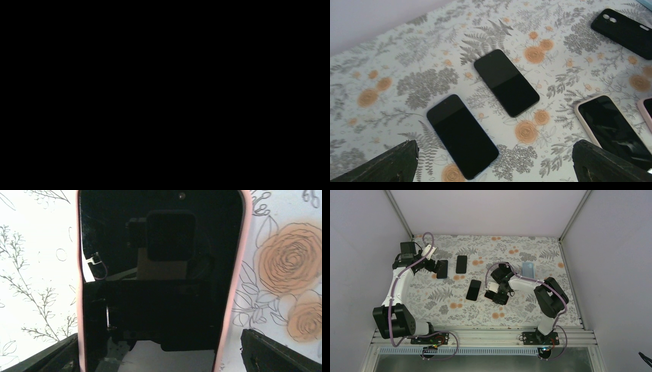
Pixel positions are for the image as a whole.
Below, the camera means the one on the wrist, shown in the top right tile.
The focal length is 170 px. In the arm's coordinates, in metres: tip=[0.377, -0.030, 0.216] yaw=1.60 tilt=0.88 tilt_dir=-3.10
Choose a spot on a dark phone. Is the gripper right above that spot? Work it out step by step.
Dark phone: at (460, 134)
Where the gripper would land: (498, 161)
Error right in the image ~ -0.066 m
Error up in the image ~ 0.045 m
Image right, in the arm's axes = (cos(yaw), sin(yaw)) = (cos(1.60), sin(1.60)) = (-0.029, 1.000)
Image up, in the arm's axes = (-sin(yaw), cos(yaw)) = (-1.000, -0.029)
Move = error right * image right + error up * image up = -0.066 * (-0.029, 1.000) + 0.045 * (-1.000, -0.029) = (-0.043, -0.067) m
New position = tip + move = (0.377, -0.030) + (-0.043, -0.067) = (0.334, -0.097) m
Length of the move = sqrt((-0.043)**2 + (-0.067)**2) = 0.080 m
Lined up (within 0.02 m)? 0.080 >= 0.02, so no
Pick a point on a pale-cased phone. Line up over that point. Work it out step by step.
Pale-cased phone: at (612, 130)
Where the gripper would land: (498, 161)
Error right in the image ~ 0.202 m
Error up in the image ~ 0.047 m
Image right, in the arm's axes = (cos(yaw), sin(yaw)) = (cos(1.60), sin(1.60)) = (-0.029, 1.000)
Image up, in the arm's axes = (-sin(yaw), cos(yaw)) = (-1.000, -0.029)
Move = error right * image right + error up * image up = 0.202 * (-0.029, 1.000) + 0.047 * (-1.000, -0.029) = (-0.053, 0.201) m
New position = tip + move = (0.377, -0.030) + (-0.053, 0.201) = (0.324, 0.171) m
Length of the move = sqrt((-0.053)**2 + 0.201**2) = 0.208 m
Lined up before moving (within 0.02 m)? 0.208 >= 0.02, so no
